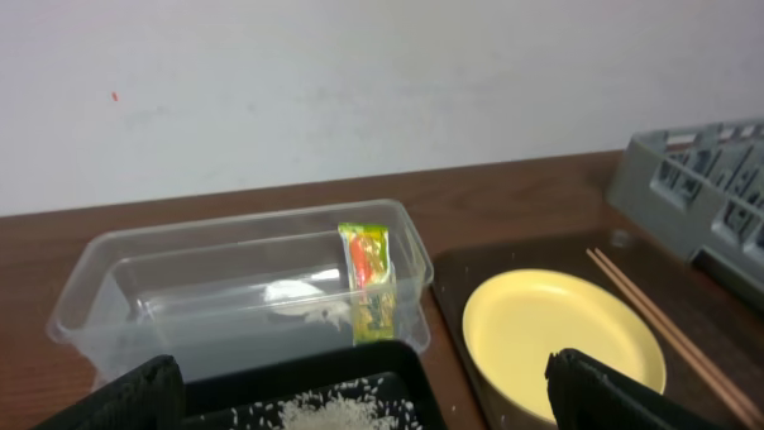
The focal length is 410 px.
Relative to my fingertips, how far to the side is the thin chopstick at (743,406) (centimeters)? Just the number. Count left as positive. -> -33.4
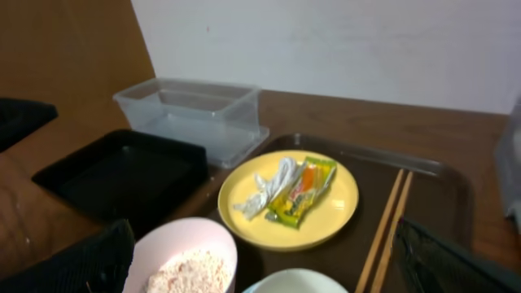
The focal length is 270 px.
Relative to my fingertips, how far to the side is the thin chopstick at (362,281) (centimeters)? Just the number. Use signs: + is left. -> -10.1
